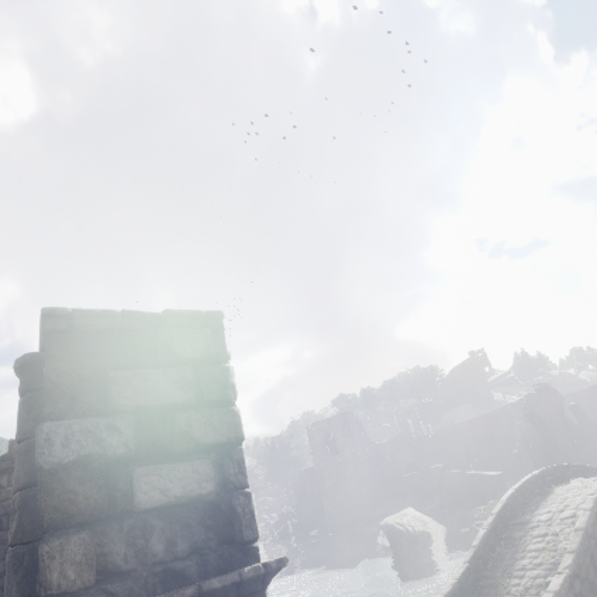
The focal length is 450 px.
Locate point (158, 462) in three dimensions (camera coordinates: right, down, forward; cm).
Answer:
(-185, 221, 611)

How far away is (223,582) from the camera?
18.2 ft

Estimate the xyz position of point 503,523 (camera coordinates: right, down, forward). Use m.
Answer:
(7.05, 7.77, 15.08)

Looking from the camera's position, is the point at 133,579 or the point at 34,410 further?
the point at 34,410

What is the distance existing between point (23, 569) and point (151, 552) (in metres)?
1.47

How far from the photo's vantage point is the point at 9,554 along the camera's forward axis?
5670 mm

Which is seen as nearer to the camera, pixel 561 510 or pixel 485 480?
pixel 561 510

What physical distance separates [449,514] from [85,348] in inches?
1542

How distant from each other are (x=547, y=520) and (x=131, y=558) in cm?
1383

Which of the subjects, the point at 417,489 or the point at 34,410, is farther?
the point at 417,489

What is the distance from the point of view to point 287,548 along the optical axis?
49373mm

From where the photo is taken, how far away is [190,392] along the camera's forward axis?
6692 millimetres

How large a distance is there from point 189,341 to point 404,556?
30.4 metres

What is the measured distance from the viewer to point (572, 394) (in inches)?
1959

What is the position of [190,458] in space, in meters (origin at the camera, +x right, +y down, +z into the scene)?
(-1.47, 2.24, 6.31)

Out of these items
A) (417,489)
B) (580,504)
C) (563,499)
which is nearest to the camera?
(580,504)

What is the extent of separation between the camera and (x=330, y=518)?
49.5 m

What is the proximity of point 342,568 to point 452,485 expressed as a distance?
12.2m

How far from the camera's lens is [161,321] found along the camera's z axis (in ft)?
23.4

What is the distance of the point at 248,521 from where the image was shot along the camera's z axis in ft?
20.1

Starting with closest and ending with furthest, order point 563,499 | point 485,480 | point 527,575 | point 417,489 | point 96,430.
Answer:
point 96,430, point 527,575, point 563,499, point 485,480, point 417,489

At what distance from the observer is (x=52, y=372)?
19.9 ft

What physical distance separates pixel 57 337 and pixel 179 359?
5.39 feet
